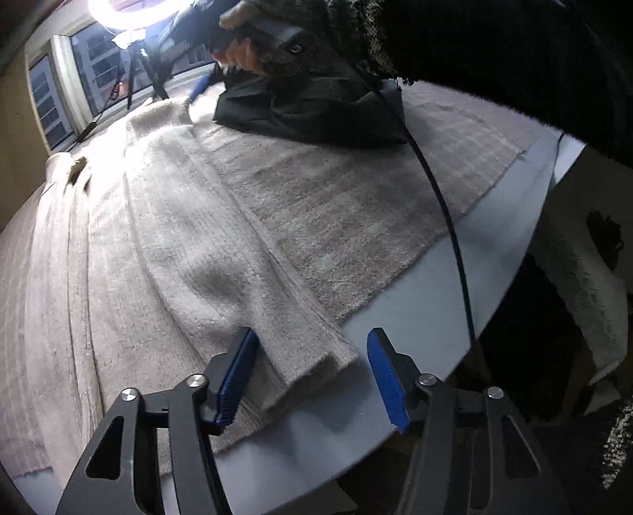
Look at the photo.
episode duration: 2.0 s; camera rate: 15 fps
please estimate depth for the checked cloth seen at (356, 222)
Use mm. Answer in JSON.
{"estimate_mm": 163}
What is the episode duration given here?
The episode duration is 2.0 s.
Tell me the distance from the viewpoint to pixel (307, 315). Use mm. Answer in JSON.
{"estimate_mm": 123}
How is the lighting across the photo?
Uneven, with a bright light at the top and dark areas at the right
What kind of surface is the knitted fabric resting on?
A pale table partly covered by a cloth
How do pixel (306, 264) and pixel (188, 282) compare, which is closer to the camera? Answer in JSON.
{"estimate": "pixel (188, 282)"}
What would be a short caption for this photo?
Gripper above a beige knit garment
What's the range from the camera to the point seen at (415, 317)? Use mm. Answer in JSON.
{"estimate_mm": 131}
